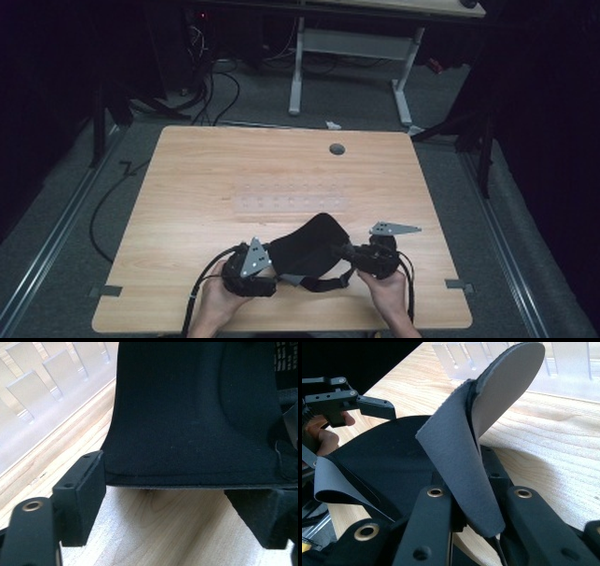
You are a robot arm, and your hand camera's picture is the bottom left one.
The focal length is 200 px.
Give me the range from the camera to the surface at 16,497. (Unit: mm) Around 187 millimeters.
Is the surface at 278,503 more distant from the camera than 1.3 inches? Yes.
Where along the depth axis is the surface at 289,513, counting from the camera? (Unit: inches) Around 3.2 inches.
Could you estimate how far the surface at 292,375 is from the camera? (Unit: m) Around 0.179 meters.
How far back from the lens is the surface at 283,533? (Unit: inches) Around 3.4 inches.
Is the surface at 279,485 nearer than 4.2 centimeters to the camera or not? No.
